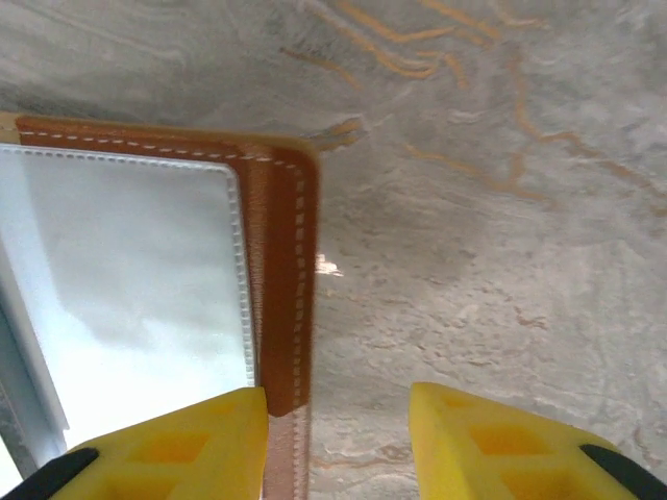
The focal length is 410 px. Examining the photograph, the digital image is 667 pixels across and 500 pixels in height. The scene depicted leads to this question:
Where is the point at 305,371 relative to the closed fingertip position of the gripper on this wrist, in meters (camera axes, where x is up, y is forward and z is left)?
(0.004, 0.013, 0.009)

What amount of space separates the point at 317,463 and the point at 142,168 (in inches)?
4.68

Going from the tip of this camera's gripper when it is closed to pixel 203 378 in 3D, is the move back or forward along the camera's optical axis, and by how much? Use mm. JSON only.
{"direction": "forward", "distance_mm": 21}

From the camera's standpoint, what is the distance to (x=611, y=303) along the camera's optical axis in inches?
5.18

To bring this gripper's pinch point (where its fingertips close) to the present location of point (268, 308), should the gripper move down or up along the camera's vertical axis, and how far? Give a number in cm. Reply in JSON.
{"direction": "up", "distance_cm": 2.2}

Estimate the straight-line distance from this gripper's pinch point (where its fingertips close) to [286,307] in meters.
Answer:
0.025

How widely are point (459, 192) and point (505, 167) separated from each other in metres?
0.013

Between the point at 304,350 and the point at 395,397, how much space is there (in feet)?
0.166

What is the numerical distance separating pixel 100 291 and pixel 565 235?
0.127 m

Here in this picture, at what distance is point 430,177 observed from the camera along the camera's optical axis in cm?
10.3

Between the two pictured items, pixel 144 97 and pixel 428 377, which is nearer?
pixel 144 97

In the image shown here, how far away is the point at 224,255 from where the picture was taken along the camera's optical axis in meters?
0.095

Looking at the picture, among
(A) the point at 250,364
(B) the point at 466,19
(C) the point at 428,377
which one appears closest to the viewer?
(B) the point at 466,19

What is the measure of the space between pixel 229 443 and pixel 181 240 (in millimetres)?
48

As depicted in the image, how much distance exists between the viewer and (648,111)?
10.2 centimetres

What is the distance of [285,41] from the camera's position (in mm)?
84

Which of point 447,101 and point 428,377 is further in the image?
point 428,377

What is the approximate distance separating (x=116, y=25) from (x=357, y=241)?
0.071 m

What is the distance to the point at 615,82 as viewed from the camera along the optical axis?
98 mm

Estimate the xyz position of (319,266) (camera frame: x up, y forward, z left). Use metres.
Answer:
(-0.004, 0.110, 0.004)

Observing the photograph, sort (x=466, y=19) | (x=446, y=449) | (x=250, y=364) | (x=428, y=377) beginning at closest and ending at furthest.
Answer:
(x=446, y=449), (x=466, y=19), (x=250, y=364), (x=428, y=377)

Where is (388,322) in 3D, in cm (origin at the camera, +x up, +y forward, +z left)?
(-2.2, 12.2, -1.6)

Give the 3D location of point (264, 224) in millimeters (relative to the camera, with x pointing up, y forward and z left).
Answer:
(6, 86, 15)

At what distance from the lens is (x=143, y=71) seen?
0.083m

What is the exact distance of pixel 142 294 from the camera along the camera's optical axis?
101mm

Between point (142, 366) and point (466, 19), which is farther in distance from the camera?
point (142, 366)

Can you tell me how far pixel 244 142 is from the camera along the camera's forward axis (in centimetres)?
7.8
